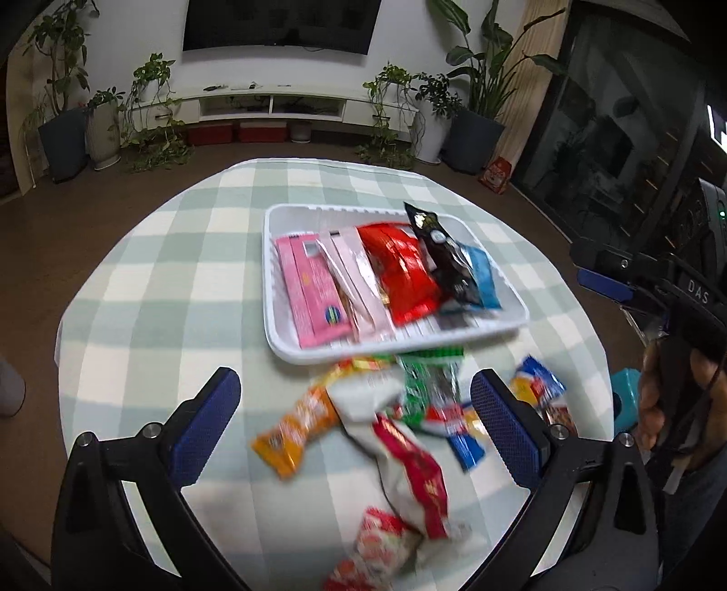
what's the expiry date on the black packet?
Can't tell from the photo

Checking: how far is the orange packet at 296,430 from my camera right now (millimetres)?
About 158 mm

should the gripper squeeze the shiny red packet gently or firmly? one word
Gently

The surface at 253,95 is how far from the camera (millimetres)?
About 1340 mm

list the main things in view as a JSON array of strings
["white tray", "assorted packets", "checked tablecloth", "table", "potted plants", "TV", "white TV stand", "gripper jaws", "black handheld device marked DAS", "hand"]

